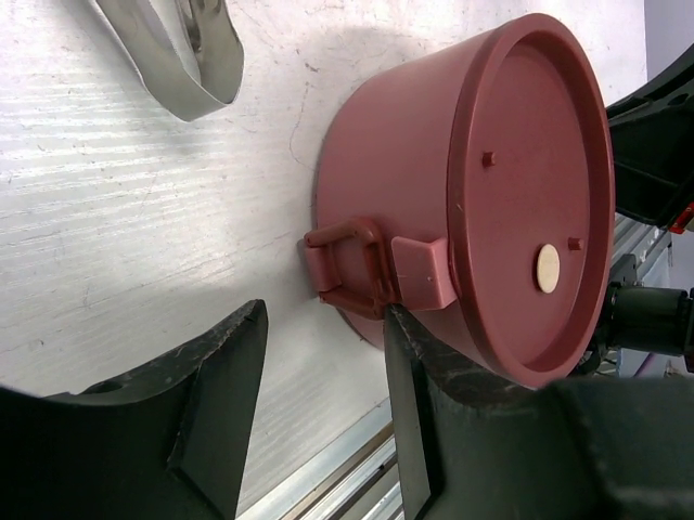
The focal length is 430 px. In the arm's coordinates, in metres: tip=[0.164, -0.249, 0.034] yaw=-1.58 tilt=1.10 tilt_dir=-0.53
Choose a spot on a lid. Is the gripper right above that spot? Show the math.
Lid: at (531, 179)
Going straight down, the gripper lands at: (281, 306)
Offset right in the image ≈ 0.078 m
Offset up in the image ≈ 0.052 m
Image right, in the arm's axes = (cos(yaw), sin(yaw)) = (cos(-1.58), sin(-1.58)) = (-0.009, -1.000)
Image up, in the arm's axes = (-sin(yaw), cos(yaw)) = (1.000, -0.009)
Move = offset right × image right + offset up × image up = 0.078 × (-0.009, -1.000) + 0.052 × (1.000, -0.009) = (0.051, -0.078) m
New position = tip + move = (0.164, -0.249) + (0.051, -0.078) = (0.215, -0.327) m
Length of the move = √(0.051² + (-0.078)²) = 0.093 m
Lined up (within 0.02 m)? 0.093 ≥ 0.02, so no
